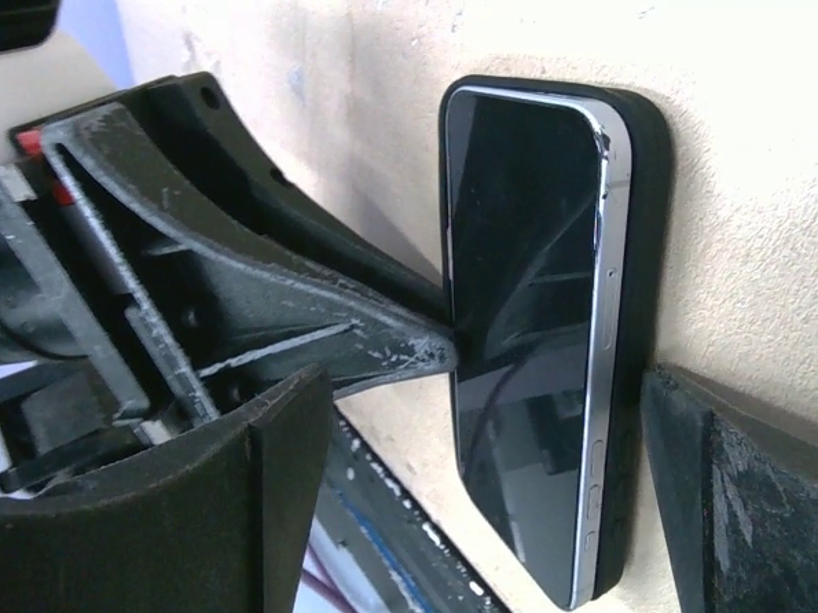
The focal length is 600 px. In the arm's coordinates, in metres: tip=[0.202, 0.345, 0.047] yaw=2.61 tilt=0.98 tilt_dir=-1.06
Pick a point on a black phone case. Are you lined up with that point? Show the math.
Black phone case: at (653, 154)
Going straight down, the gripper lands at: (539, 354)
Error right in the image ≈ 0.022 m
Error up in the image ≈ 0.055 m
Image right, in the arm's axes = (cos(yaw), sin(yaw)) = (cos(2.61), sin(2.61)) = (-0.862, 0.507)
Image up, in the arm's axes = (-sin(yaw), cos(yaw)) = (-0.507, -0.862)
Move = error right × image right + error up × image up = 0.022 × (-0.862, 0.507) + 0.055 × (-0.507, -0.862) = (-0.047, -0.036) m
New position = tip + move = (0.202, 0.345) + (-0.047, -0.036) = (0.155, 0.309) m
Length of the move = √((-0.047)² + (-0.036)²) = 0.059 m
Lined up (within 0.02 m)? 0.059 ≥ 0.02, so no
